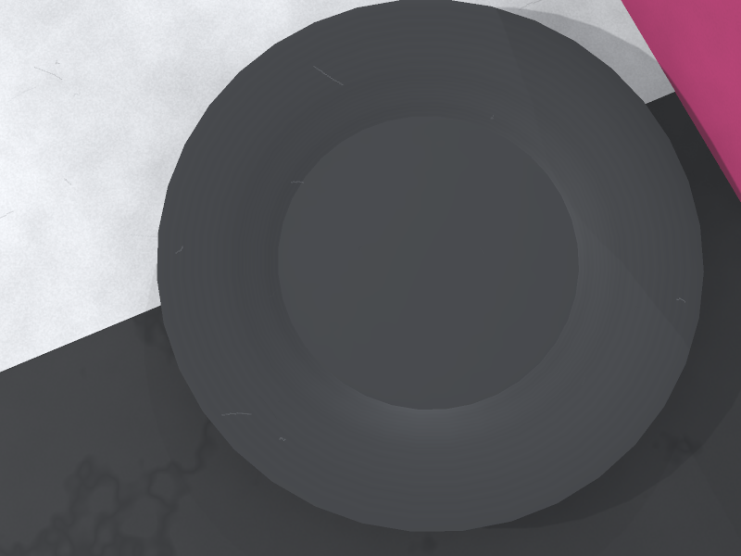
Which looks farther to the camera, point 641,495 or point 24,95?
point 24,95

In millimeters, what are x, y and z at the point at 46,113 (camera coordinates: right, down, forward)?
(-115, -58, 383)

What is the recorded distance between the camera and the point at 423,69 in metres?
0.38

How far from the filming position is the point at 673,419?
36.2 cm

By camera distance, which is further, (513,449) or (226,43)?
(226,43)

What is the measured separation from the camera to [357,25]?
375 millimetres

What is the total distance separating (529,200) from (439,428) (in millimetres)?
85

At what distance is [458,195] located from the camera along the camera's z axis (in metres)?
0.37

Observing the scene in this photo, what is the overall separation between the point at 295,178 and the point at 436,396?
0.292 ft

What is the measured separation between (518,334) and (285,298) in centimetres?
7.9

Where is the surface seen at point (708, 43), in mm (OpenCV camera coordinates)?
(109, -76, 347)

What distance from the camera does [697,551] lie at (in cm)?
35.3

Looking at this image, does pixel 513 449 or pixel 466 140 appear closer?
pixel 513 449

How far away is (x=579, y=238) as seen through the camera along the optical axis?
370mm

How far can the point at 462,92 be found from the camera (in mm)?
377

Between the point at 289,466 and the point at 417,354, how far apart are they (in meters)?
0.06

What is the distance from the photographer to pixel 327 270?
1.205ft
